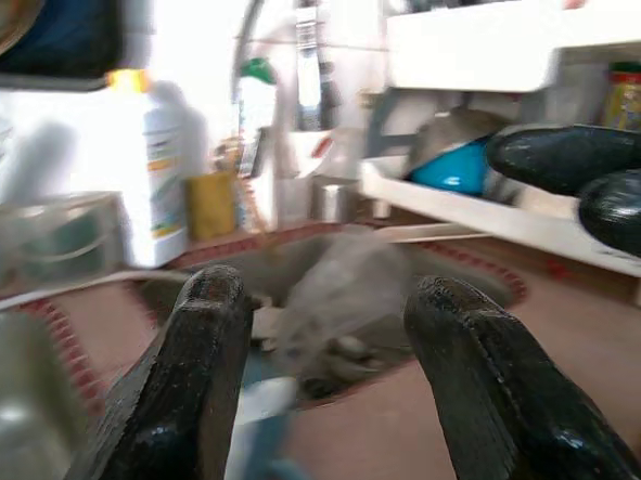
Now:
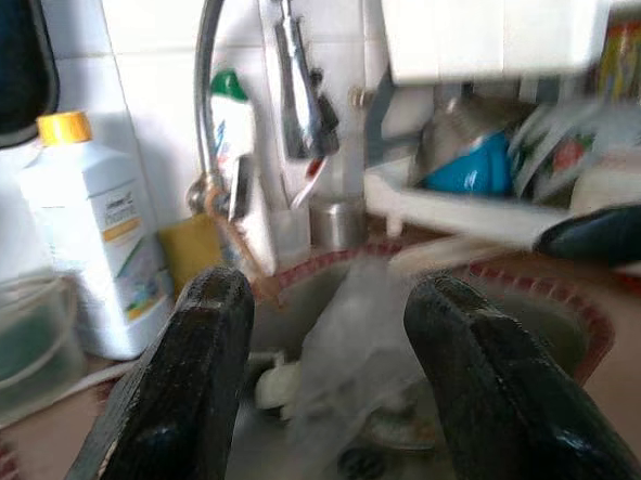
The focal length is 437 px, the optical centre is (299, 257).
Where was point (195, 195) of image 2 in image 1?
[216, 157]
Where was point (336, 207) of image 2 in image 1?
[335, 187]
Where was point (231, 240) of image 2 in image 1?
[242, 197]
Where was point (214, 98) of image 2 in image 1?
[245, 78]
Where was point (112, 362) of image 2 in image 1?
[136, 269]
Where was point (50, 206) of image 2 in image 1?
[111, 137]
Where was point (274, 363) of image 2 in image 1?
[263, 304]
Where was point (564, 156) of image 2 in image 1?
hidden
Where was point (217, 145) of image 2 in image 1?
[242, 117]
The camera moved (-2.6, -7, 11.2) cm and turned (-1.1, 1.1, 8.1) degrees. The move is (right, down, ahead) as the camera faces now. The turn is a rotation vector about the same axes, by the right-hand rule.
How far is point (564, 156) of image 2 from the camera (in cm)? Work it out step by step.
Match in image 1: hidden, so can't triangulate
Depth by eye ≈ 50.8 cm
